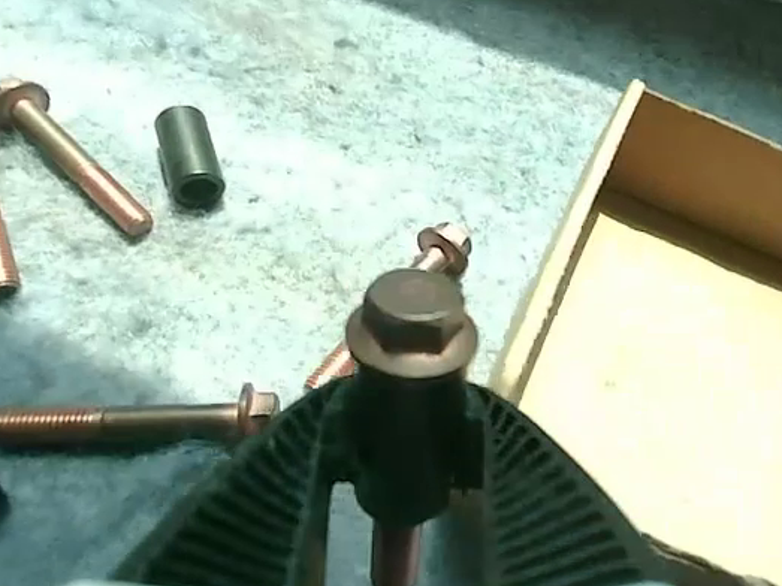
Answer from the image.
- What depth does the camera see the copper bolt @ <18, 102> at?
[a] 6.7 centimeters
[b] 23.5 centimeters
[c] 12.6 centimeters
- b
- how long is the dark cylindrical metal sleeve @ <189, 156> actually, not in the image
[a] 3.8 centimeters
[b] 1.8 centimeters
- a
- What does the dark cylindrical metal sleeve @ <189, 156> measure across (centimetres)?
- 1.8 centimeters
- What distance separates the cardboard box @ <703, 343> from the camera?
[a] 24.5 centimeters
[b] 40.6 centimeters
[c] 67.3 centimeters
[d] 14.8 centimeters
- a
